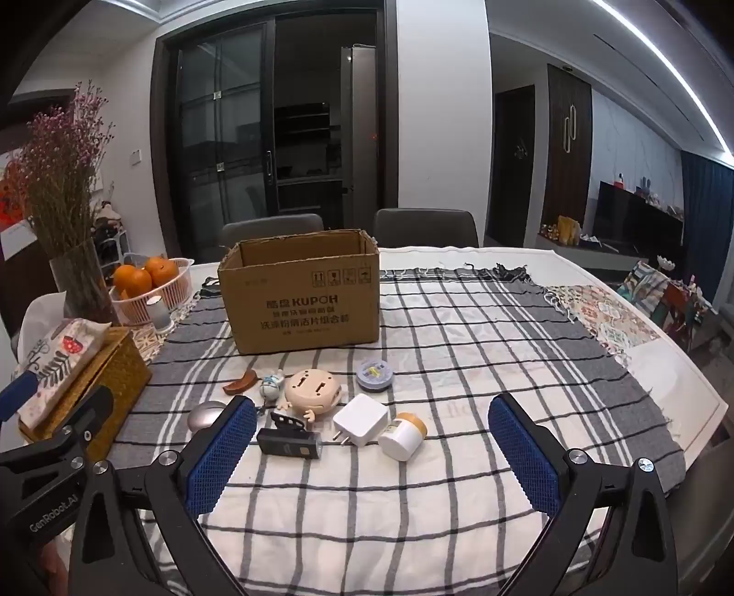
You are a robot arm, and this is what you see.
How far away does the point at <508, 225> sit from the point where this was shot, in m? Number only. 3.17
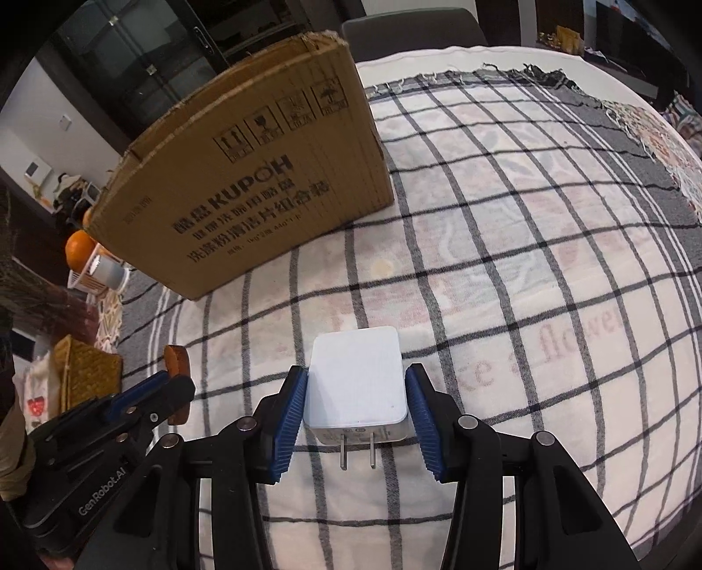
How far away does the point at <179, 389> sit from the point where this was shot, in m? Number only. 0.13
